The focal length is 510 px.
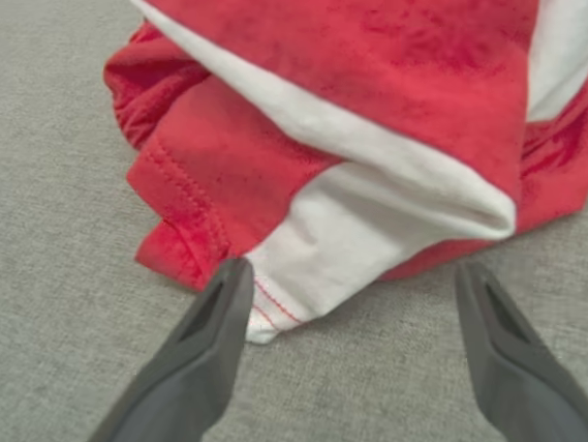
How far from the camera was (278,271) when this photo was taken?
13.3 cm

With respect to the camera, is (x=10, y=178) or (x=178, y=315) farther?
(x=10, y=178)

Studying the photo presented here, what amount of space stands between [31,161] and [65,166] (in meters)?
0.020

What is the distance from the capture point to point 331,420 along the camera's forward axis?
0.404 ft

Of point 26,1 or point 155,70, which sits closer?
point 155,70

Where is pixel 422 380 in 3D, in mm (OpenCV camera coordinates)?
(32, 40, 124)

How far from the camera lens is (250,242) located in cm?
13.8

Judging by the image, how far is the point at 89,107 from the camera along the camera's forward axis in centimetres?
24.9

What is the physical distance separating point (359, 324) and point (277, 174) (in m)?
0.047

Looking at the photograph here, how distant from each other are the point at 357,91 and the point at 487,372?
0.062 metres

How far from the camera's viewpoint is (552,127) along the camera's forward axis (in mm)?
141

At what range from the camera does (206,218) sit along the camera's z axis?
0.147 metres

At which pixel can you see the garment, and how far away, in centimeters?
(376,37), 10.9 centimeters

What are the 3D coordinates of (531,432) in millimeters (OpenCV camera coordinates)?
(33, 29, 67)

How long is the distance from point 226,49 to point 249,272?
51mm

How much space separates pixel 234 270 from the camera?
0.335 ft

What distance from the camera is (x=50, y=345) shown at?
0.160m

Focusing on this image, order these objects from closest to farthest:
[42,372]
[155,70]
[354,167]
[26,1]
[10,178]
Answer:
[354,167] → [42,372] → [155,70] → [10,178] → [26,1]
